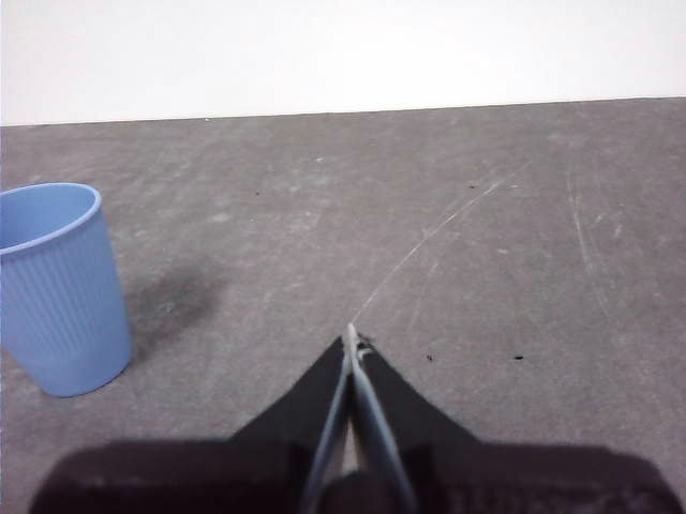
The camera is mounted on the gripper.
| depth at the spot at [228, 465] (metres) | 0.054 |
| nearest pick (the spot at [667, 409], the spot at [357, 287]) | spot at [667, 409] |
| far object the spot at [573, 473] vs the spot at [245, 186] | spot at [245, 186] |
| which farther the spot at [462, 176] or the spot at [433, 296] | spot at [462, 176] |
| measured distance the spot at [228, 465] to the spot at [433, 296] (metres) | 0.300 |
| the spot at [573, 473] to the spot at [462, 176] dist (metres) | 0.479 |
